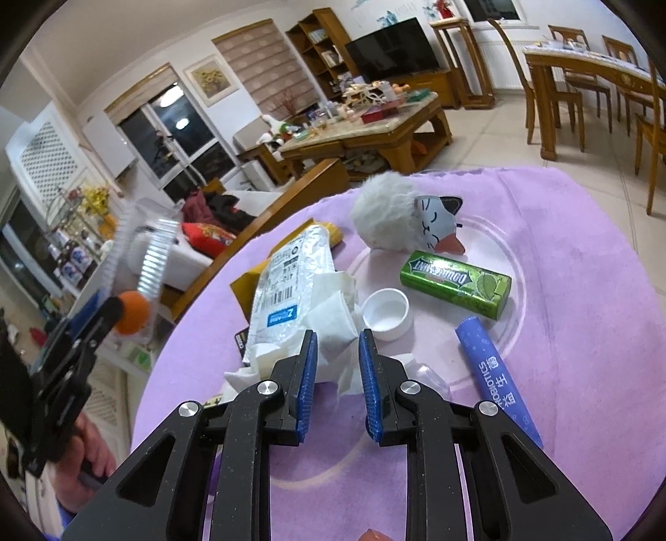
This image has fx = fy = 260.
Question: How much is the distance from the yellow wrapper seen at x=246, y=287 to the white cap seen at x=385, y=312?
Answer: 13.2 cm.

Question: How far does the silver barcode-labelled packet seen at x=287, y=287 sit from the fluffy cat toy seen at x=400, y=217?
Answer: 9.9 cm.

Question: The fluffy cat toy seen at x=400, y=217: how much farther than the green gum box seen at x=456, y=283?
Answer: 2.8 cm.

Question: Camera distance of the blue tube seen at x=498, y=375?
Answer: 11.8 cm.

